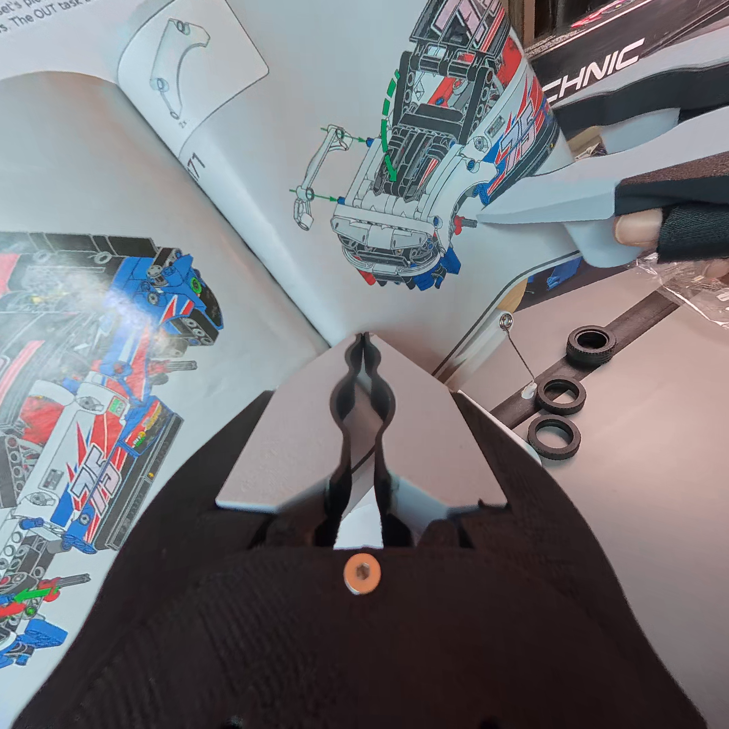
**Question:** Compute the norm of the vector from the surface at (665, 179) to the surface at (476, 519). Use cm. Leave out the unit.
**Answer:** 13.5

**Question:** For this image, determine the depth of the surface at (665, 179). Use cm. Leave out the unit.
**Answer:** 10.7

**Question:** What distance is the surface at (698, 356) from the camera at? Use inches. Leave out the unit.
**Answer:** 11.9

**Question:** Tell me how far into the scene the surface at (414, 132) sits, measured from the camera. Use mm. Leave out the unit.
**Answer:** 145

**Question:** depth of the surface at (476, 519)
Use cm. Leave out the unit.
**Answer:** 6.2

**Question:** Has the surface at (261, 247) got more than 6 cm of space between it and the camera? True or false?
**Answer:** true

